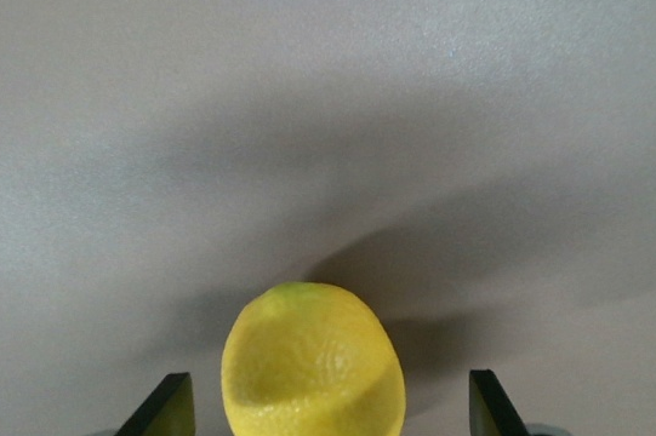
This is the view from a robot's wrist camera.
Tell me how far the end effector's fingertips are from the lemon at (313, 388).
approx 0.5 in
